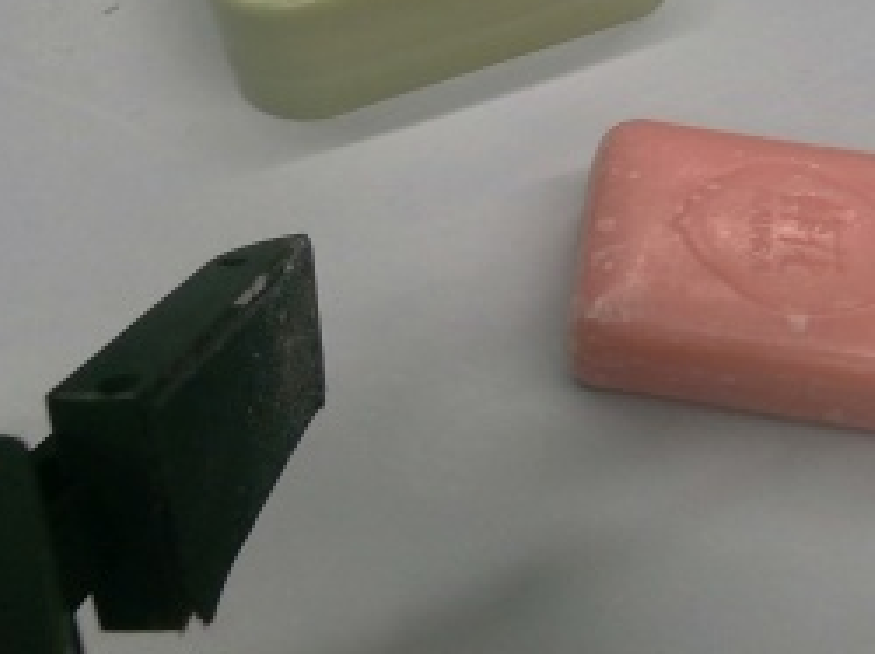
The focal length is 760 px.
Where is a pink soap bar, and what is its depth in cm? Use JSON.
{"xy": [768, 250], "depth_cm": 13.9}
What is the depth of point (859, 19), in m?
0.214
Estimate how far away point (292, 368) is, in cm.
8.8
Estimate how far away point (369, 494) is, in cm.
14.0
